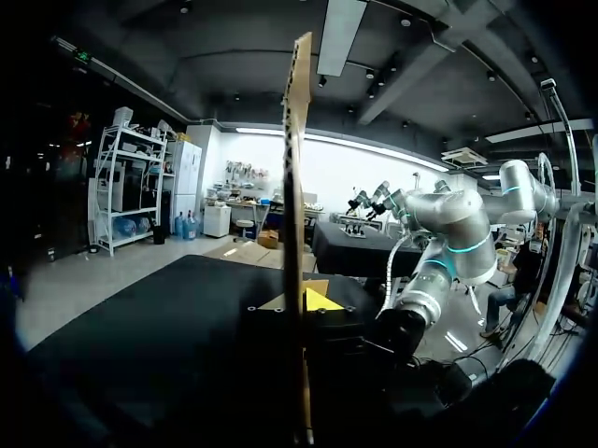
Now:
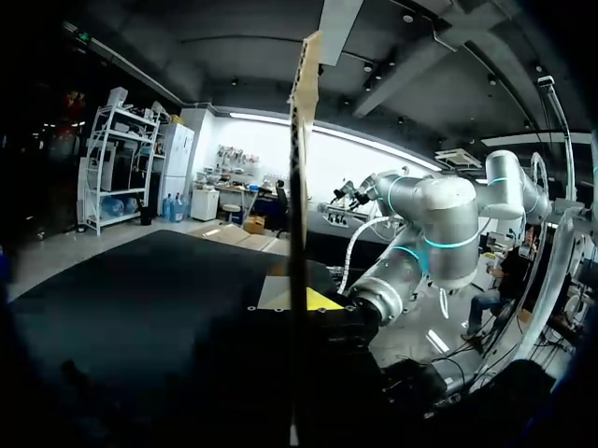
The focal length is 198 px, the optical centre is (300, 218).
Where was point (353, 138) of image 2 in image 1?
[360, 146]
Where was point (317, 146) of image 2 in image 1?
[324, 155]
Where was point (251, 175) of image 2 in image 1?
[261, 189]
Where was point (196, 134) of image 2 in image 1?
[204, 151]
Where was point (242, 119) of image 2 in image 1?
[248, 134]
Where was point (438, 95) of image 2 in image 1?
[440, 96]
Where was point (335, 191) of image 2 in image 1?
[350, 202]
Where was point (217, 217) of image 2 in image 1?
[230, 233]
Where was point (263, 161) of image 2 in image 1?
[273, 174]
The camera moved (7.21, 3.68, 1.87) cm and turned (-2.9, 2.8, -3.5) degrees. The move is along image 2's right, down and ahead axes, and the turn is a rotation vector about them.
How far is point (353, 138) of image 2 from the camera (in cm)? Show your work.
Same point in image 1: (360, 146)
Lens distortion: too large to triangulate
Depth ≈ 475.4 cm
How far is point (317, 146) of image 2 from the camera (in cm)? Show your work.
Same point in image 1: (324, 155)
Lens distortion: small
Without the rotation = (324, 155) rotated by (2.9, -2.8, 3.5) degrees = (319, 145)
Disparity in x = 319 - 317 = 2 px, too small to triangulate
Depth ≈ 483.2 cm
